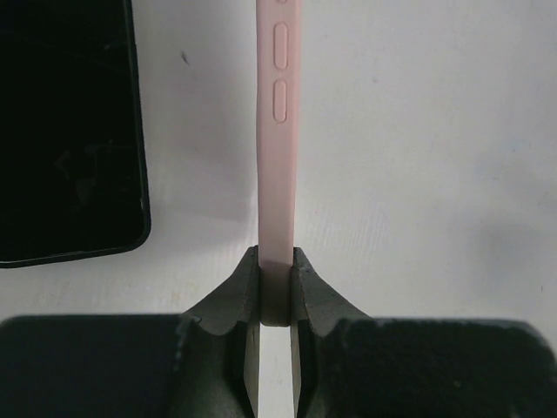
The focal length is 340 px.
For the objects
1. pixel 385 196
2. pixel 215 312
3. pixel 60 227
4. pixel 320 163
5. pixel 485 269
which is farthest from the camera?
pixel 485 269

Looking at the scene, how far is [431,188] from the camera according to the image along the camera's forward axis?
0.929 feet

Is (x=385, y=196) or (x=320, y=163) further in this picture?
(x=385, y=196)

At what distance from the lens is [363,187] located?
25.0 centimetres

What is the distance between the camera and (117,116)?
16.4cm

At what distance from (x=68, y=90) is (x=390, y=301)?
256 mm

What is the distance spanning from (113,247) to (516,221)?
0.37 meters

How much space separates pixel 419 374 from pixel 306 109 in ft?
0.69

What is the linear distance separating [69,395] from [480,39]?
1.194 feet

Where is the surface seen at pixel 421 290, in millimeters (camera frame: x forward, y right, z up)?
(292, 121, -65)

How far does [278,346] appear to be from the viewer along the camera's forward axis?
0.23 meters

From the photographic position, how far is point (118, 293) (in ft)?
0.60

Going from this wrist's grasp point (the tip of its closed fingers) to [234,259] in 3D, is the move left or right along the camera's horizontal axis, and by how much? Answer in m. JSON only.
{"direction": "left", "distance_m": 0.027}

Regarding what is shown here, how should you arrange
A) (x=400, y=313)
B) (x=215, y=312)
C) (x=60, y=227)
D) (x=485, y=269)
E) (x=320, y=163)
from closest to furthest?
1. (x=215, y=312)
2. (x=60, y=227)
3. (x=320, y=163)
4. (x=400, y=313)
5. (x=485, y=269)

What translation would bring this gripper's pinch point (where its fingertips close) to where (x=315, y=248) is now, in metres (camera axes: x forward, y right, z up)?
(0.088, 0.026, -0.006)

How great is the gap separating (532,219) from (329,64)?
0.952 ft

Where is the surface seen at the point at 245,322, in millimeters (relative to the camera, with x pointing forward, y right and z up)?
(72, -7, -23)

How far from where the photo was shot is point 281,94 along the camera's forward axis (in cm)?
9.6

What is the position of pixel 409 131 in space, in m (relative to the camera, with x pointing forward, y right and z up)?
(0.265, 0.100, 0.065)

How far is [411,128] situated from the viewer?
265 mm

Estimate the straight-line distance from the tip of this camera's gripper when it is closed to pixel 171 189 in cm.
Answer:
7.7

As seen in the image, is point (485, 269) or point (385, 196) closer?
point (385, 196)

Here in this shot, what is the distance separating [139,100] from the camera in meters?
0.17

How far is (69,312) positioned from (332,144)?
0.606 feet

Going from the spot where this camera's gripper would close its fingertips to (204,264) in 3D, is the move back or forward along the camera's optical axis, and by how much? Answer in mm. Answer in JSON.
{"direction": "forward", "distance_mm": 53}

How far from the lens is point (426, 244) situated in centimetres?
28.9

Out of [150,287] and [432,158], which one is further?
[432,158]
